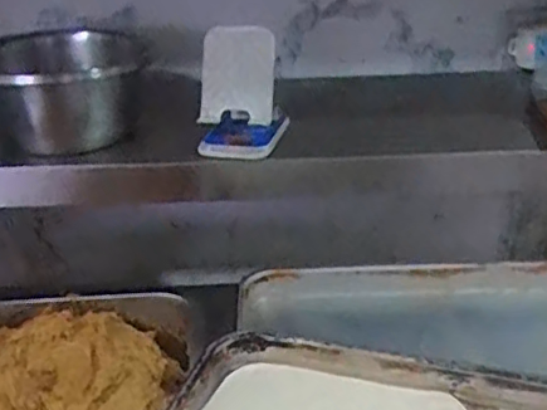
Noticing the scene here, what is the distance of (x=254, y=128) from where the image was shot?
715 millimetres

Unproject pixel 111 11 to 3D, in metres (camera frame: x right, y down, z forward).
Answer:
(-0.223, -0.265, 1.000)

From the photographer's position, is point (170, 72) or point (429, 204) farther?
point (429, 204)

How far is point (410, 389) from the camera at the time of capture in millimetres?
561

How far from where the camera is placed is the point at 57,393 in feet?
2.082

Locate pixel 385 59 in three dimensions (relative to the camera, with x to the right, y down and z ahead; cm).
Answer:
(15.5, -20.1, 100.8)

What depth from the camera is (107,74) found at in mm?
710

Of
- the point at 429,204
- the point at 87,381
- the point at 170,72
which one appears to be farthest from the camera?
the point at 429,204

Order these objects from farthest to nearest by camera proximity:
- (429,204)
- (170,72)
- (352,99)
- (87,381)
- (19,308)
(429,204) > (352,99) > (170,72) > (19,308) > (87,381)

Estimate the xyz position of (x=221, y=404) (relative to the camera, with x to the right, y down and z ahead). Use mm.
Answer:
(-40, 153, 558)

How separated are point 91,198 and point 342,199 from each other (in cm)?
37.0

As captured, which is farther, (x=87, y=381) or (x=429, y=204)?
(x=429, y=204)

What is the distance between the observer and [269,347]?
59.6 centimetres

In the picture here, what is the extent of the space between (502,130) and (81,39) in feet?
1.796

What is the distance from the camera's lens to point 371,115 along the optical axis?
0.956 meters

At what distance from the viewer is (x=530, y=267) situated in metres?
0.748

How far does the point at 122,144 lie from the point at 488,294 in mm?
412

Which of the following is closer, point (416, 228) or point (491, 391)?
point (491, 391)

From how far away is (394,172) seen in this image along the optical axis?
97.9 centimetres

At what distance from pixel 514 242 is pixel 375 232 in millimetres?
218

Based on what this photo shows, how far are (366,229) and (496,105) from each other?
9.68 inches

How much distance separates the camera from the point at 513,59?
0.937 metres

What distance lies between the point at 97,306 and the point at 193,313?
96mm
